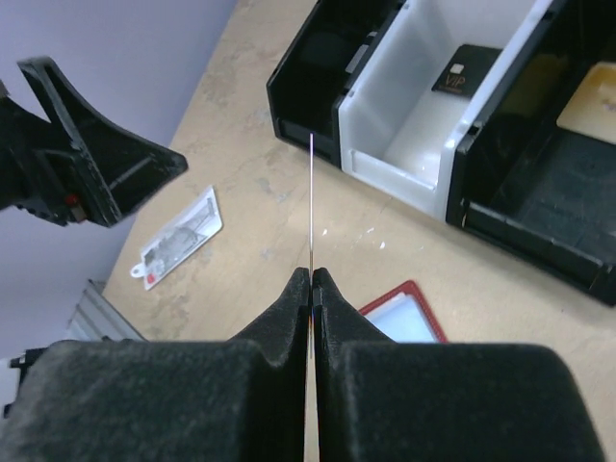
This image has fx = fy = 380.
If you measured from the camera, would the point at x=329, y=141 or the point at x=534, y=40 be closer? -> The point at x=534, y=40.
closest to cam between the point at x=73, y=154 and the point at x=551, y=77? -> The point at x=73, y=154.
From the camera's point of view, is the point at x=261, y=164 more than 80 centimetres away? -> Nope.
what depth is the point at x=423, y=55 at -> 35 centimetres.
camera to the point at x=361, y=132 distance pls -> 35 centimetres.
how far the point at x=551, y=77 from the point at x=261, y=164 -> 34 centimetres.
